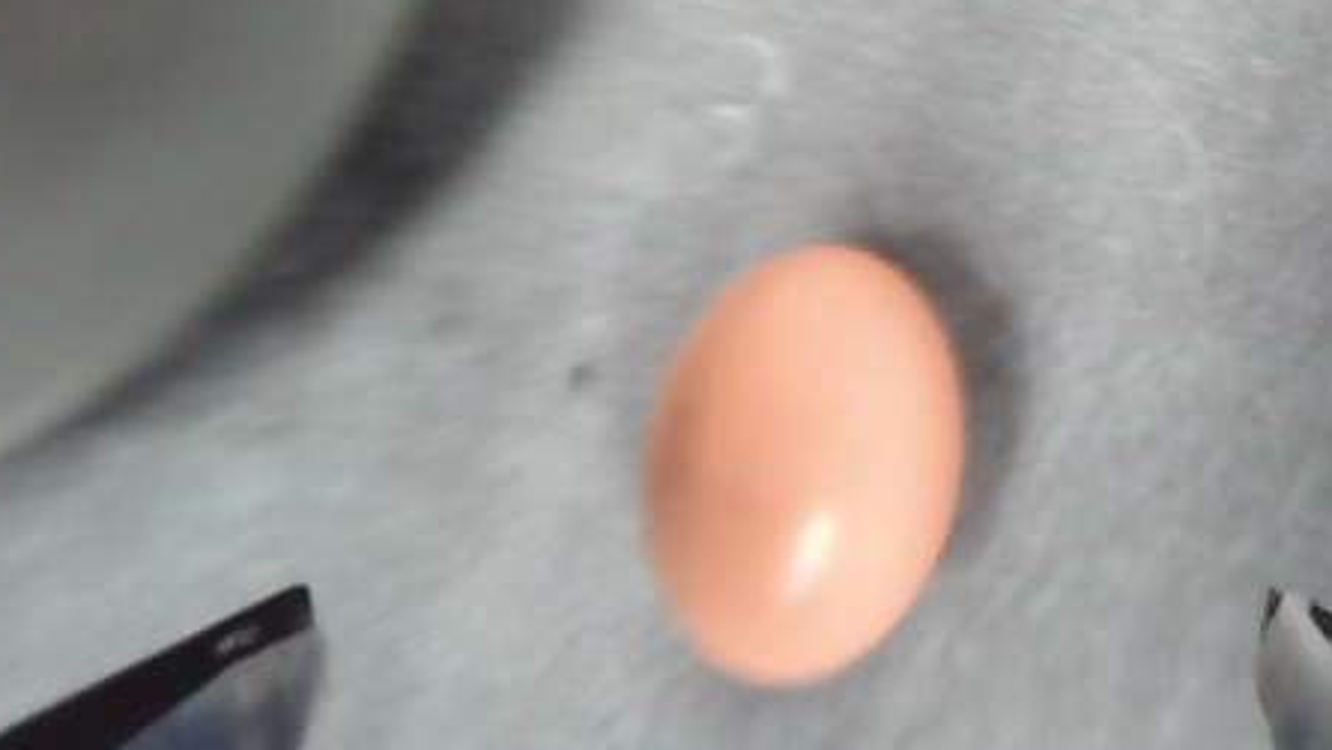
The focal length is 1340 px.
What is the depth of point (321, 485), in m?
0.215
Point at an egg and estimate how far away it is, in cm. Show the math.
Pixel: (810, 410)
Edges: (804, 246), (804, 682)
Span in pixels = 682 - 246 = 436 px
Physical span ~ 5.9 cm
Depth = focal length * physical span / span in pixels = 1340 * 5.9 / 436 = 18.1 cm
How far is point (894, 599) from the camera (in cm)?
17.9
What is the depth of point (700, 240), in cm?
21.7
